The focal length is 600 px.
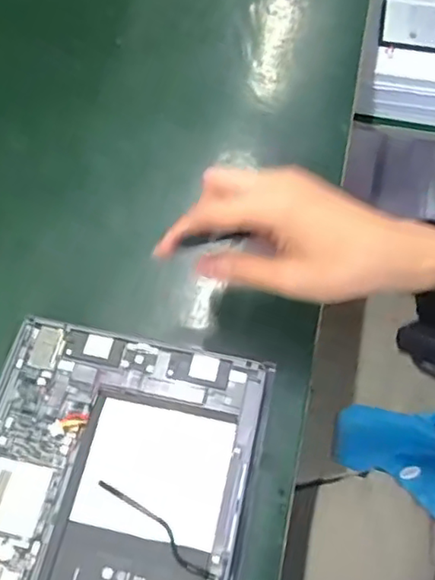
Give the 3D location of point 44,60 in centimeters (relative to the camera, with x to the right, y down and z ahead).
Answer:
(-15.8, -21.3, 54.4)

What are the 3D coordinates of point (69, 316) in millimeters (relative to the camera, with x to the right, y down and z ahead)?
(-109, 19, 448)

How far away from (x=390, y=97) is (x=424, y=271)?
1.588 feet

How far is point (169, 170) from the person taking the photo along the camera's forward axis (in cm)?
50.4

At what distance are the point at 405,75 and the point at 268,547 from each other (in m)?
0.623

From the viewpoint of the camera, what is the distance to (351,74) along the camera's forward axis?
0.547m

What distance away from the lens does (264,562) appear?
37.2 cm

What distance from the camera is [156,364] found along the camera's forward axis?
39.6 cm

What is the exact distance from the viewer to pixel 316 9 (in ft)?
1.886

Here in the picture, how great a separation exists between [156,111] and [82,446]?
0.301 metres

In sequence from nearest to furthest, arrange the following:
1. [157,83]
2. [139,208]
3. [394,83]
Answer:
[139,208] → [157,83] → [394,83]

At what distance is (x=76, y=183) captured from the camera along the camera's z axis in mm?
490

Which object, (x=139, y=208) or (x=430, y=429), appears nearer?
(x=139, y=208)

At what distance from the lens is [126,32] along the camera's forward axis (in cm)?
55.9

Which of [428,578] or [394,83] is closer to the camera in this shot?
[428,578]

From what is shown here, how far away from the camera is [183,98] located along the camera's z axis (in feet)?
1.756

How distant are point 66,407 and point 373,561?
0.316 metres

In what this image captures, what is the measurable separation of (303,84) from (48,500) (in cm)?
40.4

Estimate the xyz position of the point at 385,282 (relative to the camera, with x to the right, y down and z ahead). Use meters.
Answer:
(0.101, -0.005, 0.354)

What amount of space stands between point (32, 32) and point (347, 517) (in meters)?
0.537

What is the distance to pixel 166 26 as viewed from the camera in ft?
1.859

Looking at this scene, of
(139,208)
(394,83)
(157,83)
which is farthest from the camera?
(394,83)

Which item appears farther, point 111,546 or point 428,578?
point 428,578
